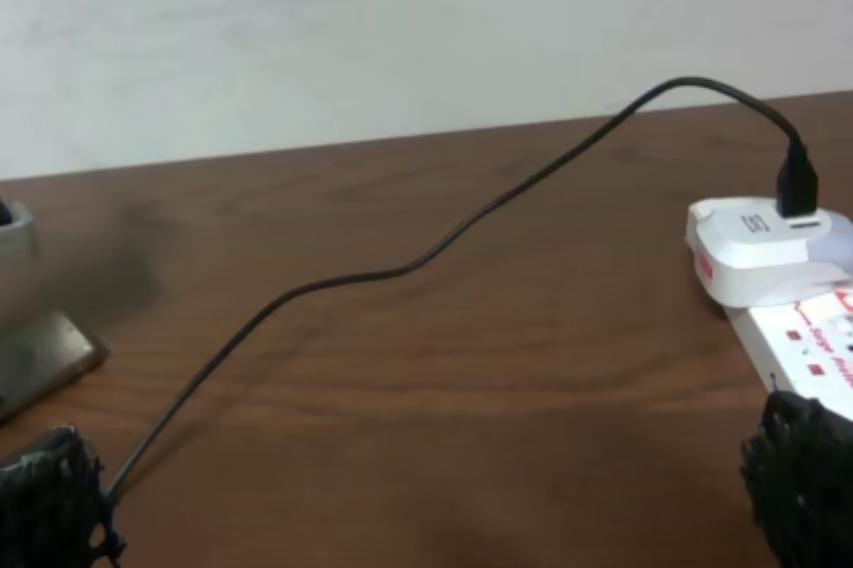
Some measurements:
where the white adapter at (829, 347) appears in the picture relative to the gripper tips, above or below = above
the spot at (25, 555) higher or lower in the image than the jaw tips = lower
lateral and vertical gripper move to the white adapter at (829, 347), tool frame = 18.7 cm right and 9.7 cm down
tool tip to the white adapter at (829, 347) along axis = 16.9 cm
